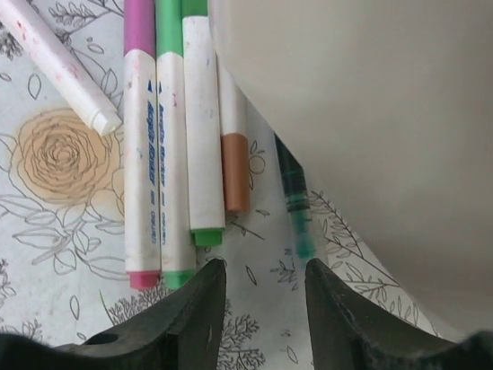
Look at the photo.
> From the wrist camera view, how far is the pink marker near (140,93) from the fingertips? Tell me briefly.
0.083 m from the fingertips.
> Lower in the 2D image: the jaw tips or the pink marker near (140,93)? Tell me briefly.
The jaw tips are lower in the 2D image.
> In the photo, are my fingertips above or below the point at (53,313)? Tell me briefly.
In the photo, the fingertips are above the point at (53,313).
